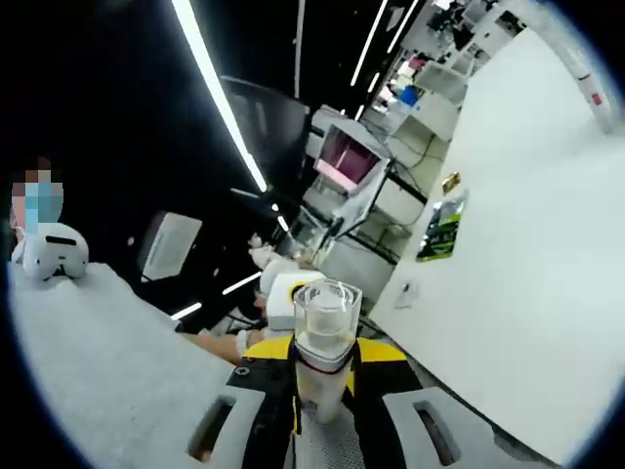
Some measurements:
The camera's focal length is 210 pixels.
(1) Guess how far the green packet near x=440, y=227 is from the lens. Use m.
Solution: 0.372m
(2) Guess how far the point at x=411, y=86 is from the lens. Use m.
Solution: 1.948m
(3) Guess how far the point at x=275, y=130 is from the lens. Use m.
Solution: 0.672m
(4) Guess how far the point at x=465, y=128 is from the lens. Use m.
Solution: 0.460m
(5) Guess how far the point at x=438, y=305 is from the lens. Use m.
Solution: 0.269m
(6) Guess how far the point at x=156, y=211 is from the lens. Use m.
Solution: 1.927m
